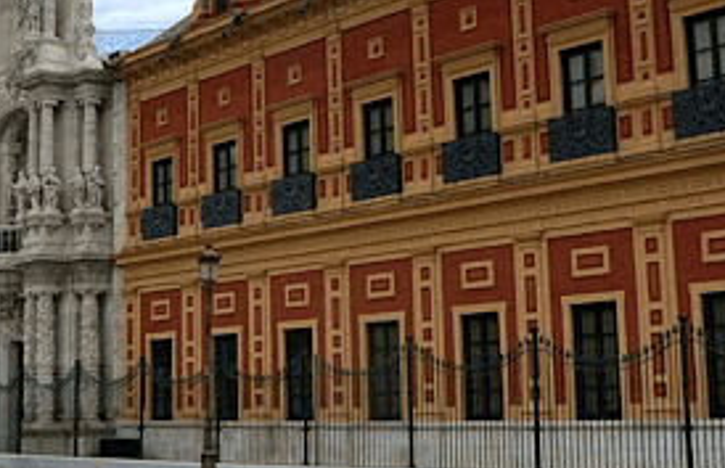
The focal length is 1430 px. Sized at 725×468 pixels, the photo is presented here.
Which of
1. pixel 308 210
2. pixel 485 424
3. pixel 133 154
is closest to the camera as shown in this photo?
pixel 485 424

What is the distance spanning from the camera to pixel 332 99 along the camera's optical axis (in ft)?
83.2

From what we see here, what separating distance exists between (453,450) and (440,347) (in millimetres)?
1815

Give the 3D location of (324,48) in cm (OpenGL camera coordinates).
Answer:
(-69, 335, -2569)

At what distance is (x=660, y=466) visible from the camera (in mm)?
19232

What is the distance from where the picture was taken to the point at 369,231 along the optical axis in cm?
2453

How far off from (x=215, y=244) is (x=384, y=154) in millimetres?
5065

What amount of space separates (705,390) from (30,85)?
1772cm

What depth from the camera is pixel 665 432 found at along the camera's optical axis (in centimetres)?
1930

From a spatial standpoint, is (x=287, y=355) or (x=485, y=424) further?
(x=287, y=355)

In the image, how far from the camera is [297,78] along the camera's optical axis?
26206 millimetres

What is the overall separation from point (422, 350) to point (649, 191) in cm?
494

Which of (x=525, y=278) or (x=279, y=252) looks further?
(x=279, y=252)

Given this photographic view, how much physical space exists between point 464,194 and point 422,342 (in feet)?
8.59

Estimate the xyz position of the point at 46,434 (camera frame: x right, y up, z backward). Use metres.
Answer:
(-6.59, -4.18, -29.92)

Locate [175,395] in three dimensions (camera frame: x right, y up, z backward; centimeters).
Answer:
(-368, -317, -2832)

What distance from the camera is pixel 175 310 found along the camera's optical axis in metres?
28.7

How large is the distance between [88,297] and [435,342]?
10059 millimetres

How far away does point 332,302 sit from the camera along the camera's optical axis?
82.9 feet

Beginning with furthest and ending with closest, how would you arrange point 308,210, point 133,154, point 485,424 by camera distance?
point 133,154 > point 308,210 > point 485,424

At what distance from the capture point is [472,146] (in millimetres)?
22611

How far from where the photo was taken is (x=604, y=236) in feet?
68.2
